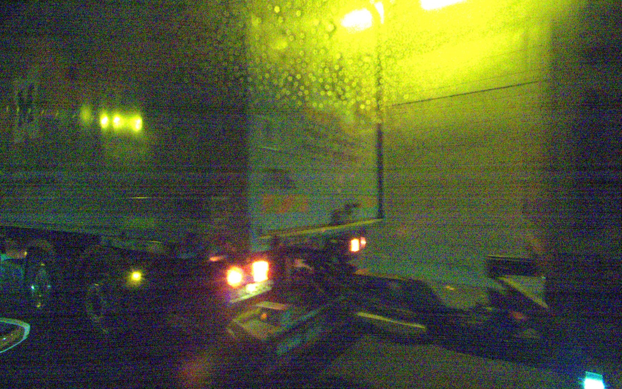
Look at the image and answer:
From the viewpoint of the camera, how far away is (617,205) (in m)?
1.07

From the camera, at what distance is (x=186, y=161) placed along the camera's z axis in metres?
2.37

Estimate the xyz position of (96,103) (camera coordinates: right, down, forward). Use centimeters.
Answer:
(-209, -91, 309)

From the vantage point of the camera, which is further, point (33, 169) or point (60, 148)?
point (33, 169)

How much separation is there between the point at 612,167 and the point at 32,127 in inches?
212

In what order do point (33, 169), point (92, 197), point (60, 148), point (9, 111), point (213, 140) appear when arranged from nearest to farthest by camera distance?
point (213, 140), point (92, 197), point (60, 148), point (33, 169), point (9, 111)

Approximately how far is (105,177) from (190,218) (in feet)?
4.33

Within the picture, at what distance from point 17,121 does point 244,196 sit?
13.8ft

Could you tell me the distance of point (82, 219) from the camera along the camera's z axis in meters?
3.24

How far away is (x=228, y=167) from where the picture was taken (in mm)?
2120

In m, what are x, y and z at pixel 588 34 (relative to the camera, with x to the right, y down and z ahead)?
(0.94, -0.54, 1.08)

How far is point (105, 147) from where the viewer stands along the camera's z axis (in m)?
2.97

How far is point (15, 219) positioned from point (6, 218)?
0.42 meters

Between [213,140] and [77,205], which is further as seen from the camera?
[77,205]

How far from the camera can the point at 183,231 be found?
2.35 metres

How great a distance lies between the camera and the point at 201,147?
2270 mm

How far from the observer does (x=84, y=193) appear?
3.19m

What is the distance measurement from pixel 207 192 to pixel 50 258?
2804 millimetres

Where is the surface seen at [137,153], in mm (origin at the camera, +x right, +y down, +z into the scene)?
(-1478, -387, 2706)

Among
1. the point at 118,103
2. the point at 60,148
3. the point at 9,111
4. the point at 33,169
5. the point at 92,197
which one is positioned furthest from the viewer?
the point at 9,111

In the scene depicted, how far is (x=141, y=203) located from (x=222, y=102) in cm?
119

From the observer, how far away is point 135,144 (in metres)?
2.71

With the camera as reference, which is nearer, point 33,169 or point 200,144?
point 200,144
